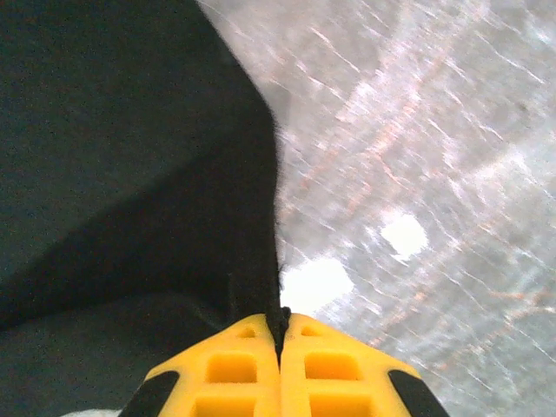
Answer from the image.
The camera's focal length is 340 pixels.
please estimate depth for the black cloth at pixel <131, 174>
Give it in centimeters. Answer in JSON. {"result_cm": 15.1}
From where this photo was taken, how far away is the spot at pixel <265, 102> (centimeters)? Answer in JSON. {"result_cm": 15.2}
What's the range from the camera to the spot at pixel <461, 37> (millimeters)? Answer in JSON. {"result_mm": 150}
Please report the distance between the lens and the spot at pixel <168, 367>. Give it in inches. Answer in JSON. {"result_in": 2.6}
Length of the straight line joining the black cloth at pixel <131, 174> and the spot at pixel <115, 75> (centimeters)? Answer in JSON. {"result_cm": 4.2}
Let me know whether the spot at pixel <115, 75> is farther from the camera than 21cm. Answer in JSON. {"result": false}
